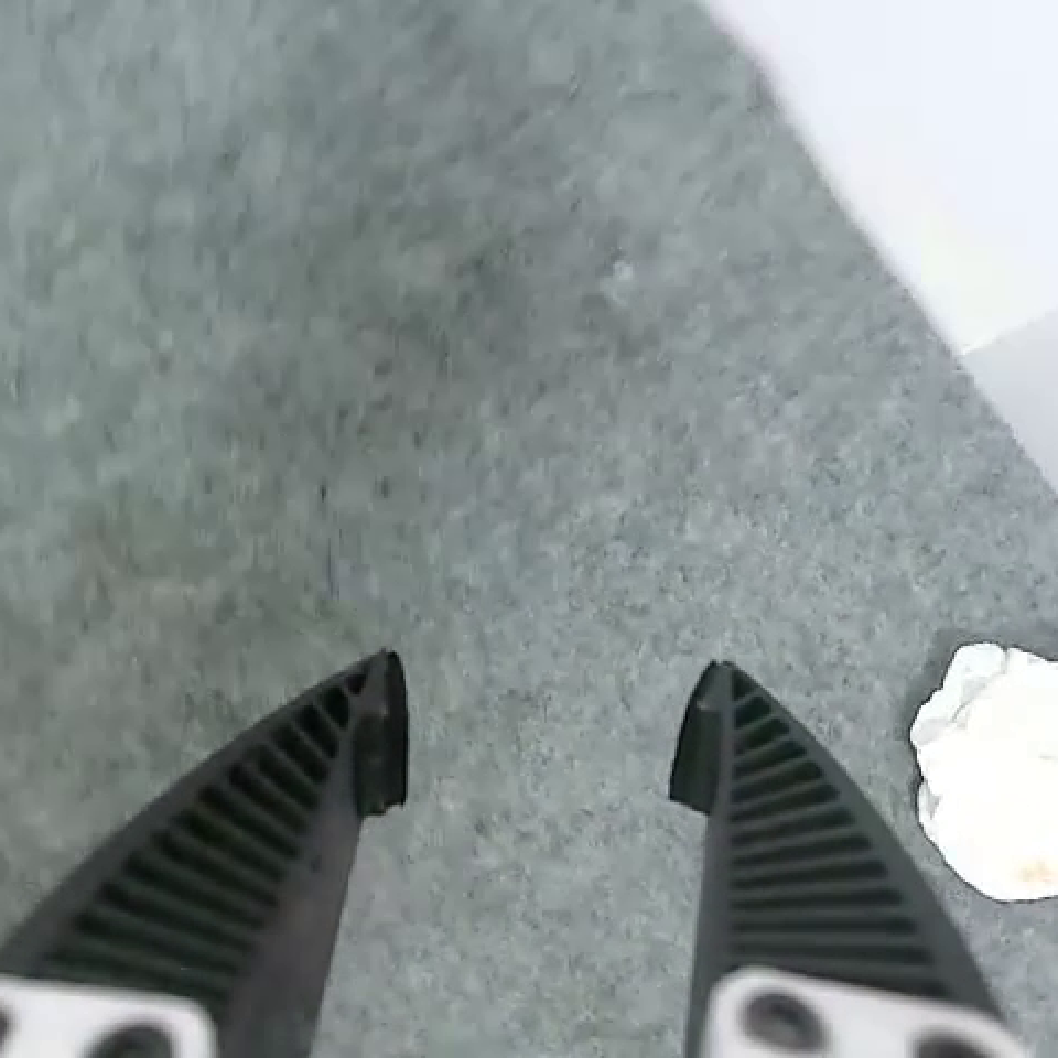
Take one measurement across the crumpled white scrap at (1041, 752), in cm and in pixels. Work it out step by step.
Actual span: about 6.3 cm
Edges: (1037, 657), (1047, 895)
Apparent span = sqrt((1047 - 1037)^2 + (895 - 657)^2) = 238 px
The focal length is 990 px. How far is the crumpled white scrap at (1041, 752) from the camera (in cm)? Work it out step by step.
Distance from the camera = focal length * actual span / apparent span = 990 * 6.3 / 238 = 26.2 cm
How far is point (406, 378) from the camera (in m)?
0.254
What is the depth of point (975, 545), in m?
0.286
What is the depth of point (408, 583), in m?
0.248
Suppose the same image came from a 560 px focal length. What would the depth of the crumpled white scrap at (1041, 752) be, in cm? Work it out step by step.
Distance from the camera = focal length * actual span / apparent span = 560 * 6.3 / 238 = 14.8 cm
